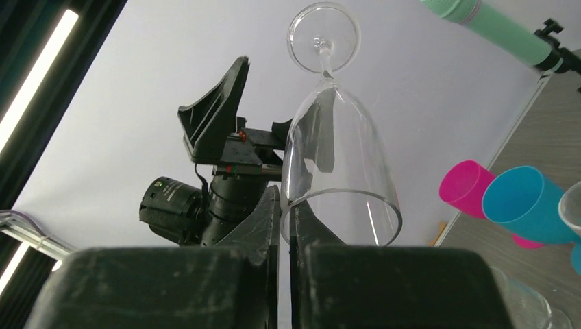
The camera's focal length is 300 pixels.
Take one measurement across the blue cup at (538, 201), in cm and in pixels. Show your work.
True size ≈ 7.7 cm
Opposite edges: (520, 236), (550, 180)
Size in pixels = sqrt((550 - 520)^2 + (236 - 180)^2) = 64 px
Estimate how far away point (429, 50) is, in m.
0.74
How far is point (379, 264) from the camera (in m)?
0.03
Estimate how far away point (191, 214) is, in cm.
32.0
